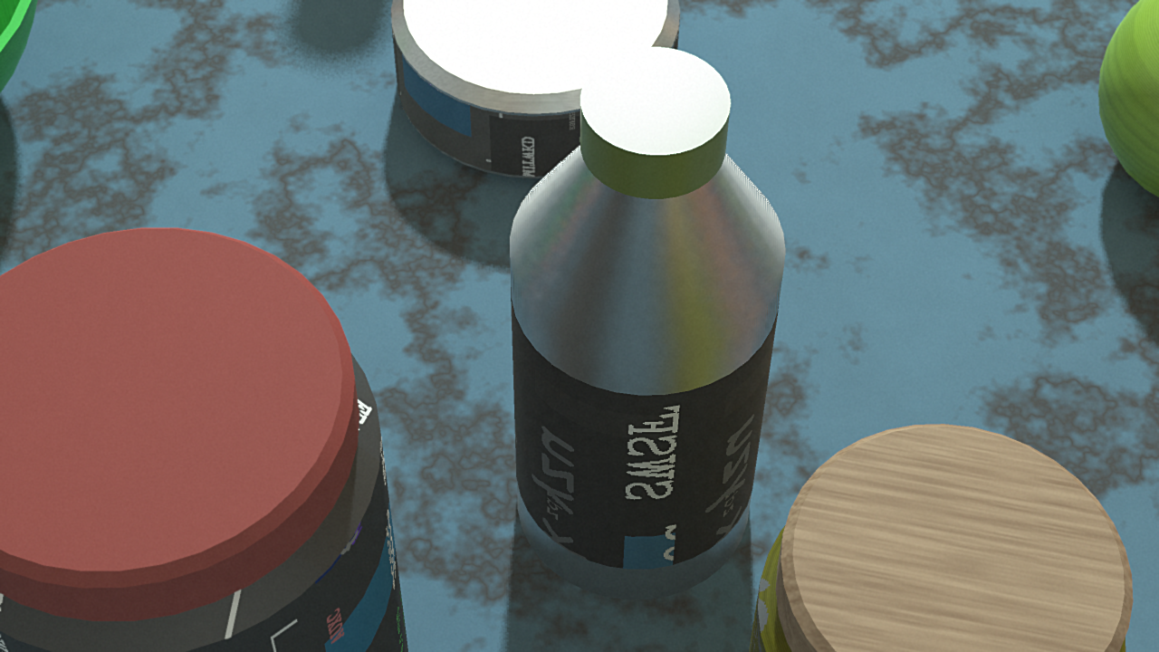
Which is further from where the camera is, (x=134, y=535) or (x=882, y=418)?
(x=882, y=418)

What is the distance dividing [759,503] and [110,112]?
23.4 cm

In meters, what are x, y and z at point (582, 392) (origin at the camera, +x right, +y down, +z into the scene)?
(0.001, 0.014, 0.423)

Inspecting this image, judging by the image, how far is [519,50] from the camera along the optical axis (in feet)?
1.83

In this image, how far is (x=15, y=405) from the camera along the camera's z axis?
33.7 centimetres

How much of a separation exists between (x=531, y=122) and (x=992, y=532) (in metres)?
0.23

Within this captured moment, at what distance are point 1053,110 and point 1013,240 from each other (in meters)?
0.06

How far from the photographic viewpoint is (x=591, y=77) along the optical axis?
1.290 feet

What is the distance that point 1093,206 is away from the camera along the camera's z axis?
0.57 metres

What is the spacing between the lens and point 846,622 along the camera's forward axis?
349mm

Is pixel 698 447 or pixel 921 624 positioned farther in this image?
pixel 698 447

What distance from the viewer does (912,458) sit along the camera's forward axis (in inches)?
14.62

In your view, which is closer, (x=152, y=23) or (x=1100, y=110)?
(x=1100, y=110)

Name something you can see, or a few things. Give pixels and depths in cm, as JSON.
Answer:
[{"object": "bottle", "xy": [642, 334], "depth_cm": 40.5}]

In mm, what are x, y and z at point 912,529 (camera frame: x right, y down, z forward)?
(62, 38, 362)

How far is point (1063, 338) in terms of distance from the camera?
53.9cm

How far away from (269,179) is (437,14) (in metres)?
0.07

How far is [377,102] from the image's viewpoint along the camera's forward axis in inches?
23.30
